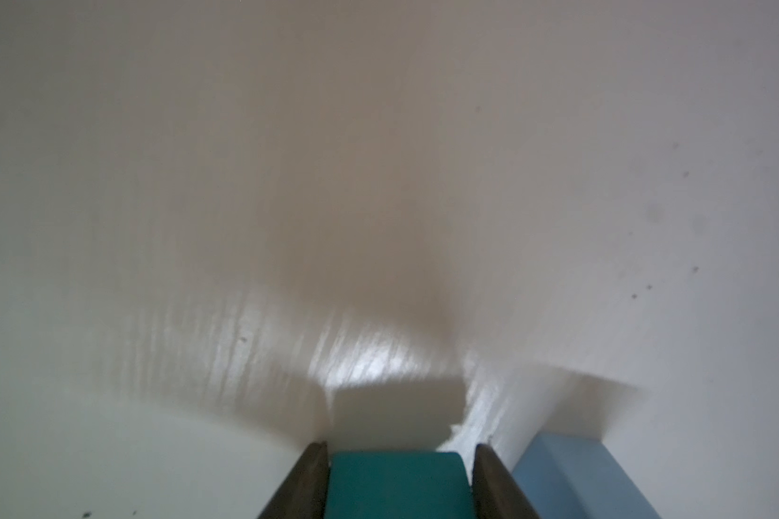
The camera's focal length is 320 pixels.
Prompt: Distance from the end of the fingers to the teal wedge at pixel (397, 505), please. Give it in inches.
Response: Estimated at 0.6 in.

